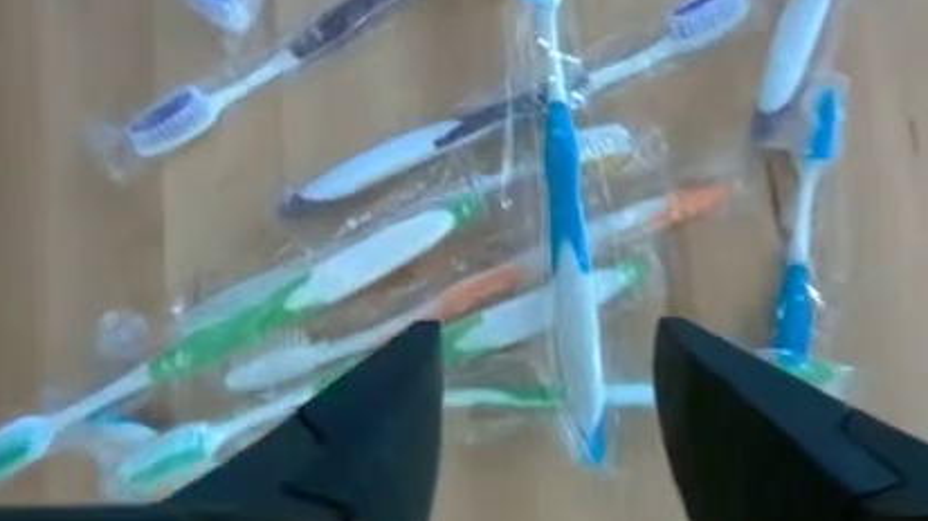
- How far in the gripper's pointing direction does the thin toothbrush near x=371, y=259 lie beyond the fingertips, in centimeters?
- Approx. 12.9 cm.
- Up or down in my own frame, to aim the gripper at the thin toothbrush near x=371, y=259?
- Down.
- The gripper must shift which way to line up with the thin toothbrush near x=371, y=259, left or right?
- Left.
